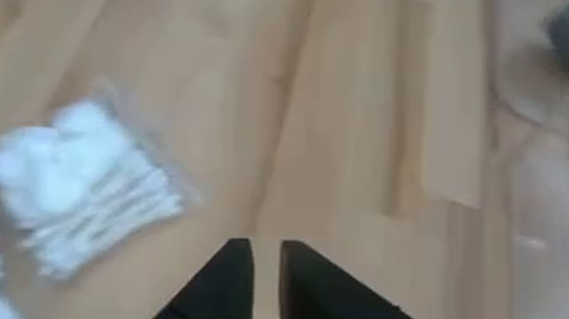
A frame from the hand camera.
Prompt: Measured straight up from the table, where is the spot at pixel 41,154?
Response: 2.4 cm.

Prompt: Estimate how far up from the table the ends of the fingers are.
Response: 18.0 cm.

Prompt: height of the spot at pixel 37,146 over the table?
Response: 2.4 cm.

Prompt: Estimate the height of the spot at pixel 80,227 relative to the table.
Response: 1.7 cm.

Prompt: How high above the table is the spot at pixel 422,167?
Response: 0.0 cm.

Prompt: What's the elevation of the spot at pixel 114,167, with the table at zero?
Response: 1.7 cm.

